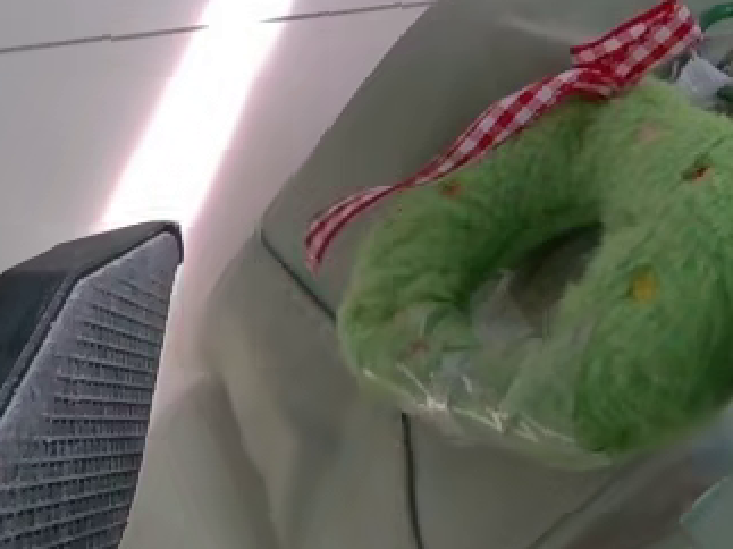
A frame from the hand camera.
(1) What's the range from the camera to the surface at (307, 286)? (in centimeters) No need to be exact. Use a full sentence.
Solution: The z-distance from the camera to the surface at (307, 286) is 19 cm.
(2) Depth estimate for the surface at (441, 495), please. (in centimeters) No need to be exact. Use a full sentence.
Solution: From the lens, the surface at (441, 495) is about 15 cm away.
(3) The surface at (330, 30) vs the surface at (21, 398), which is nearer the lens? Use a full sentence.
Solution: Comparing the surface at (330, 30) with the surface at (21, 398), the nearer to the camera is the surface at (21, 398).
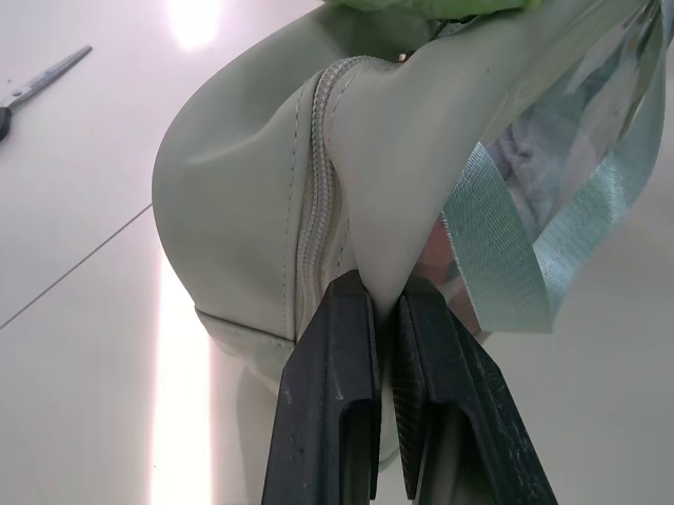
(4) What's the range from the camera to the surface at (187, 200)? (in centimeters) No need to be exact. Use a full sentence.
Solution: The z-distance from the camera to the surface at (187, 200) is 12 cm.
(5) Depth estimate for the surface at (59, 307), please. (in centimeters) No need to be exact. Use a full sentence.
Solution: From the lens, the surface at (59, 307) is about 23 cm away.
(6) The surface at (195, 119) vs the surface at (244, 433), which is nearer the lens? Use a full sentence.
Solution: Comparing the surface at (195, 119) with the surface at (244, 433), the nearer to the camera is the surface at (195, 119).
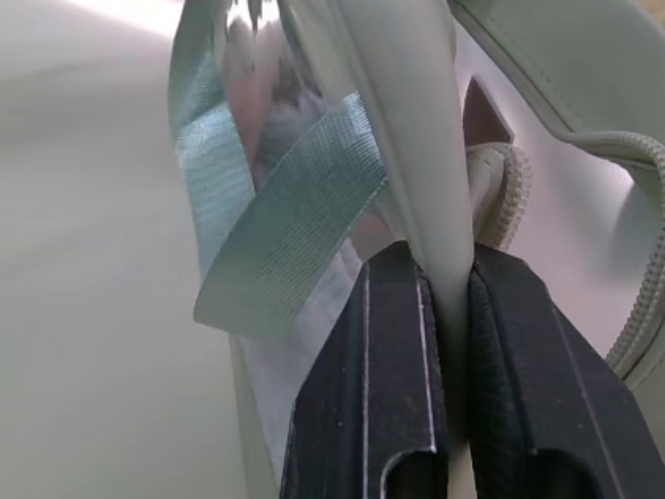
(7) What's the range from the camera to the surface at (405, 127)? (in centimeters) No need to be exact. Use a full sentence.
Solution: The z-distance from the camera to the surface at (405, 127) is 9 cm.
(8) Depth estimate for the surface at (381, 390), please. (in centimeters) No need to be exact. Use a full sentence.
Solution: From the lens, the surface at (381, 390) is about 6 cm away.
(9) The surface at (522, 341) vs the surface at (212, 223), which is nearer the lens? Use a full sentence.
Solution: Comparing the surface at (522, 341) with the surface at (212, 223), the nearer to the camera is the surface at (522, 341).
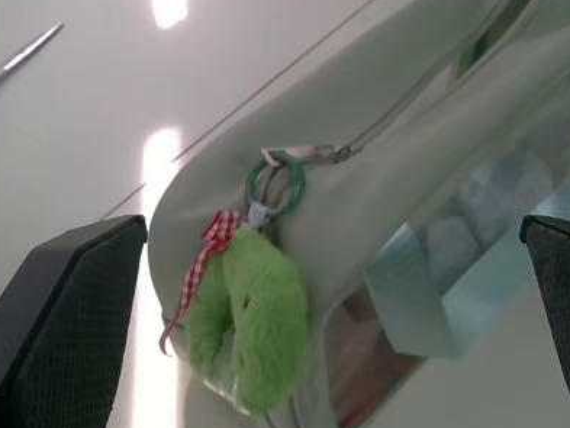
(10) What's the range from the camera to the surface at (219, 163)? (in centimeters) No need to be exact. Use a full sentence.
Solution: The z-distance from the camera to the surface at (219, 163) is 21 cm.
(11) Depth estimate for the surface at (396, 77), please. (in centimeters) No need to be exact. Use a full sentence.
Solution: From the lens, the surface at (396, 77) is about 24 cm away.
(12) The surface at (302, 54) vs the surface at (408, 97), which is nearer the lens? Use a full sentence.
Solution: Comparing the surface at (302, 54) with the surface at (408, 97), the nearer to the camera is the surface at (408, 97).
